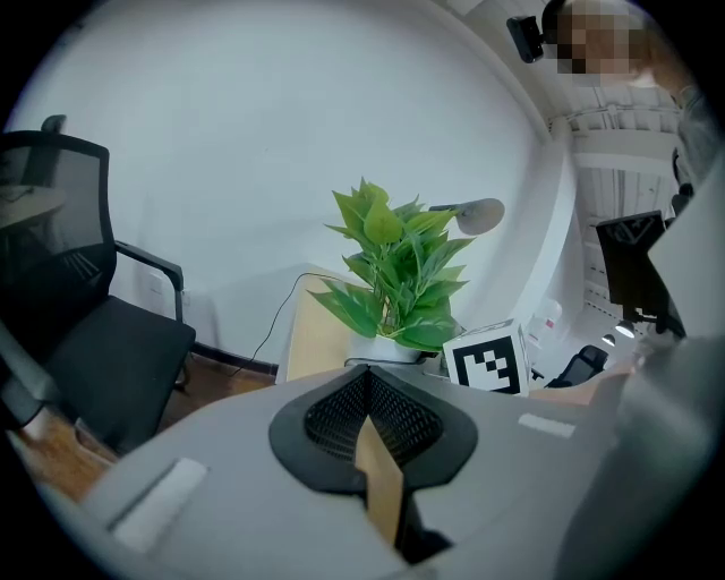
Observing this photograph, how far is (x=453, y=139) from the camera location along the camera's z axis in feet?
2.24

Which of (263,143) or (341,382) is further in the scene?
(263,143)

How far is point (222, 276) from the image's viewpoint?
2.122 ft

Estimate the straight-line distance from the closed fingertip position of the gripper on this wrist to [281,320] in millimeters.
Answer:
817

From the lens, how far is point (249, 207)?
58.7 cm

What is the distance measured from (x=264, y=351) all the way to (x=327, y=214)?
0.79 m

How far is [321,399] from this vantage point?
0.211ft

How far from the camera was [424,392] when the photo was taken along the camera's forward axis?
68 mm

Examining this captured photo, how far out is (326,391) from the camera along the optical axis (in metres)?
0.07

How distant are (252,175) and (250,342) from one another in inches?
31.75

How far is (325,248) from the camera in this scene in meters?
0.74

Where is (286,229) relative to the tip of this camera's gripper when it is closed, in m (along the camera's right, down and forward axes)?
(-0.336, -0.295, 0.552)

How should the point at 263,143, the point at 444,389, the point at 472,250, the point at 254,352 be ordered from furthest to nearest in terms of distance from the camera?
the point at 472,250 > the point at 254,352 > the point at 263,143 > the point at 444,389

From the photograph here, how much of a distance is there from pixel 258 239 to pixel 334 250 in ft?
1.09

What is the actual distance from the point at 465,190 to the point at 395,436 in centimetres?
111.5

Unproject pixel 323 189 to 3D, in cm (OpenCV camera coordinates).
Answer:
(-16.9, -40.3, 64.4)

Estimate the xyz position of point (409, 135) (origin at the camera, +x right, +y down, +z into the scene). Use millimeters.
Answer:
(213, -712, 633)

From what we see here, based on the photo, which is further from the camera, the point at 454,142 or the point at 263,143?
the point at 454,142

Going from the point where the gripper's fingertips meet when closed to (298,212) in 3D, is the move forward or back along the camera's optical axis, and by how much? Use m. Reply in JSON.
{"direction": "forward", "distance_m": 0.541}

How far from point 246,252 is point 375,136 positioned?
756 millimetres

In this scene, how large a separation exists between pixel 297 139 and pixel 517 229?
1.55 meters

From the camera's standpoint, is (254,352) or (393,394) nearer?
(393,394)

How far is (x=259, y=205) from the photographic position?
596mm

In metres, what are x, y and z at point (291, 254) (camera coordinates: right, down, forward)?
(-0.315, -0.141, 0.704)

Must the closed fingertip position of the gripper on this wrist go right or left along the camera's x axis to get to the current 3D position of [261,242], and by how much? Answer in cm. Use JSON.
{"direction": "left", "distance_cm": 44.5}

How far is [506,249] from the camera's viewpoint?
42.39 inches

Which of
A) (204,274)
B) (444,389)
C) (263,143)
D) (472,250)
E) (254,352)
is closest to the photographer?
(444,389)
